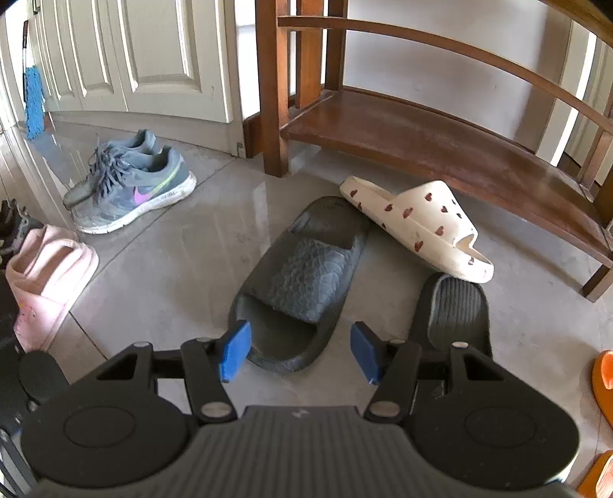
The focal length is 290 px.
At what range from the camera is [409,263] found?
364 millimetres

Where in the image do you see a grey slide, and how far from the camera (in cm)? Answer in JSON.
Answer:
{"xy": [303, 280], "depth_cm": 27.1}

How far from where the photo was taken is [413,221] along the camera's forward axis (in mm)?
318

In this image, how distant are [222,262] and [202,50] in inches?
14.51

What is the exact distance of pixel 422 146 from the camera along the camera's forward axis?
399 mm

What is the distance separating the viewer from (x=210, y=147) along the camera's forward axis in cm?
55.5

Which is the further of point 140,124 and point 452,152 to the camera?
point 140,124

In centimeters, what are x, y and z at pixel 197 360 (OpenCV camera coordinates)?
(-3.2, 2.9, 7.6)

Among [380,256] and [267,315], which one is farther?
[380,256]

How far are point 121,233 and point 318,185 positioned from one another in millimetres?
344

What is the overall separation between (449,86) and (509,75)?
15.9 centimetres

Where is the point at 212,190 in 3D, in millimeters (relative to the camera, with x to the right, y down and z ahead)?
(-161, -119, 465)

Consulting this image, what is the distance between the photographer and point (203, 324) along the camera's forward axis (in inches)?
12.02

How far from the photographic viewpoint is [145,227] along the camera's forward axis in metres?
0.405

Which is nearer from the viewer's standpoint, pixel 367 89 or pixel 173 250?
pixel 173 250

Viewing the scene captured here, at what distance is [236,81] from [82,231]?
0.372 m

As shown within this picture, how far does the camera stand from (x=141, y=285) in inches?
13.20

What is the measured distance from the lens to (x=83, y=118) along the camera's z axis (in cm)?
75.0

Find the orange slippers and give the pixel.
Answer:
[603, 383]
